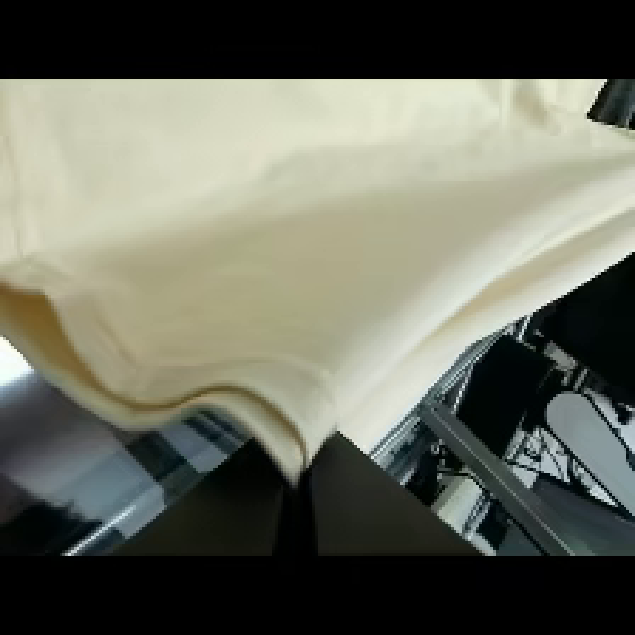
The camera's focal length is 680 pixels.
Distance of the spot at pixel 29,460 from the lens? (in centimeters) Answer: Depth: 26.4 cm.
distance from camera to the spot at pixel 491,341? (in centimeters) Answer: Around 79.2 cm.
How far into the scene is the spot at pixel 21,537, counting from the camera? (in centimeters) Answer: Somewhere near 28.3 cm.
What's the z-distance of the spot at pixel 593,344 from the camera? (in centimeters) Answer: About 164.1 cm from the camera.
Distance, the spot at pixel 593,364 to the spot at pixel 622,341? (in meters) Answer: Estimated: 0.092 m.
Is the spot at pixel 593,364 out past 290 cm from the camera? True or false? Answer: false
